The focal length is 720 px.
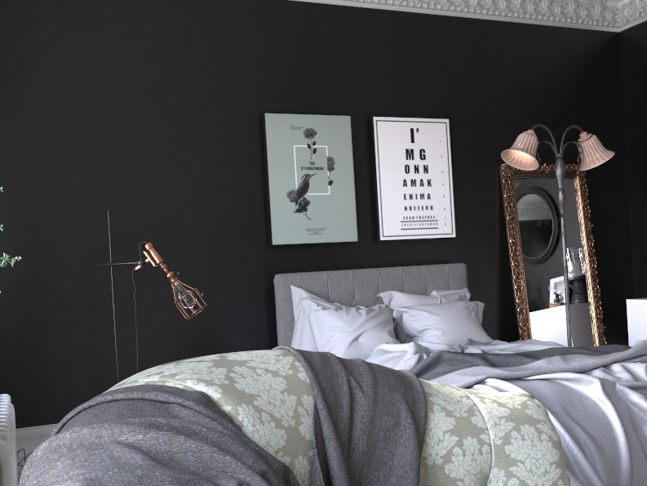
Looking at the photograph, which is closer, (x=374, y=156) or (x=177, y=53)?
(x=177, y=53)

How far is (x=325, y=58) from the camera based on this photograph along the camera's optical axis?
20.0 ft

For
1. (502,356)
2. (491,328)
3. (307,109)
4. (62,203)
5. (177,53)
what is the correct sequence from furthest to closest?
1. (491,328)
2. (307,109)
3. (177,53)
4. (62,203)
5. (502,356)

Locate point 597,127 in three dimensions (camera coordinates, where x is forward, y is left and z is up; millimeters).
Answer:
(7241, -2711, 1143)

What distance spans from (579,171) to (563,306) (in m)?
1.33

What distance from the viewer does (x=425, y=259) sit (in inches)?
251

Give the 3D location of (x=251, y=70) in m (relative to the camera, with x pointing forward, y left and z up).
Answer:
(5.83, 0.57, 1.37)

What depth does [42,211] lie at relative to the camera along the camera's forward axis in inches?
202

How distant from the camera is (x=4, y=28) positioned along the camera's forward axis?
201 inches

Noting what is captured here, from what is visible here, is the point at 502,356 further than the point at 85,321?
No

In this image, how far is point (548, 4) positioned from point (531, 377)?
4.50m

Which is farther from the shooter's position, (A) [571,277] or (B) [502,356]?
(A) [571,277]

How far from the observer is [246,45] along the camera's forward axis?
19.1 feet

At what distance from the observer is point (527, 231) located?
22.1 feet

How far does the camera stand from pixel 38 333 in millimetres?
5077

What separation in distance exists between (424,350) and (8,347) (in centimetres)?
287

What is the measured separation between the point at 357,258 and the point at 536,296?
1798 millimetres

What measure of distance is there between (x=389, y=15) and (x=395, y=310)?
2599 millimetres

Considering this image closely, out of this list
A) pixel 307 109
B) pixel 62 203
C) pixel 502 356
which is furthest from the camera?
pixel 307 109

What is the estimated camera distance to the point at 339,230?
6.00 m

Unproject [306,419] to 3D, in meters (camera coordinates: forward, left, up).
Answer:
(1.41, 0.03, -0.35)

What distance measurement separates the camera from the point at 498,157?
6.74m

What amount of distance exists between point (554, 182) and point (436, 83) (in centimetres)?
152
